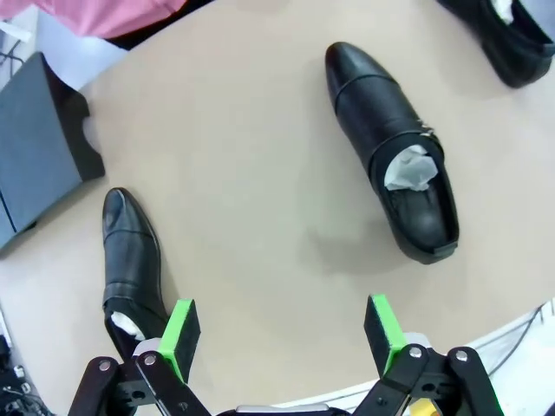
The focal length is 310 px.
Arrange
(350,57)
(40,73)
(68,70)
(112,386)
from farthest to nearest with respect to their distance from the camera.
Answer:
(68,70) → (40,73) → (350,57) → (112,386)

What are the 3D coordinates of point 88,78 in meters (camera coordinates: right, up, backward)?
(-1.177, 0.852, -1.584)

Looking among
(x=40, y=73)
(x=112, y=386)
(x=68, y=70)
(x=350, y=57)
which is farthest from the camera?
(x=68, y=70)

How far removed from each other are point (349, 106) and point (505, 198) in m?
0.231

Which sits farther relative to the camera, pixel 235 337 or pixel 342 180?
pixel 235 337

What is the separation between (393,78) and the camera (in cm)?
32.7

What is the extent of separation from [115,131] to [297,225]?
1.058 ft

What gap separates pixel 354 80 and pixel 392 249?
20.1cm

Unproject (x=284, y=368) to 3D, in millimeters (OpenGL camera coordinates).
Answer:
(9, -206, -387)

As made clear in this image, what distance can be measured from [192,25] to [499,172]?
1.589ft

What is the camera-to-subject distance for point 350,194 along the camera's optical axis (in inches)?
14.51

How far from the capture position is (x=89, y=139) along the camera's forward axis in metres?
0.454

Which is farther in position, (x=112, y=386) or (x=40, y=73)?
(x=40, y=73)

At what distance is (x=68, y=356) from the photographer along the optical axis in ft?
1.566

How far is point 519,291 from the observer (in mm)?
319

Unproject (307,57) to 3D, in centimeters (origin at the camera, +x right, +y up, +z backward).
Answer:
(3.9, 20.7, -37.7)

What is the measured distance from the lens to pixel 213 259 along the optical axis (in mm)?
406

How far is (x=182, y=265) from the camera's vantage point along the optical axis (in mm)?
416

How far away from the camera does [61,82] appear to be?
0.385 meters

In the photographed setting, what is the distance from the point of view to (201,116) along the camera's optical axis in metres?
0.409

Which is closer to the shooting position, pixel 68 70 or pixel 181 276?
pixel 181 276

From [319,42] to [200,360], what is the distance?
0.471 m

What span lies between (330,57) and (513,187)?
0.284 m
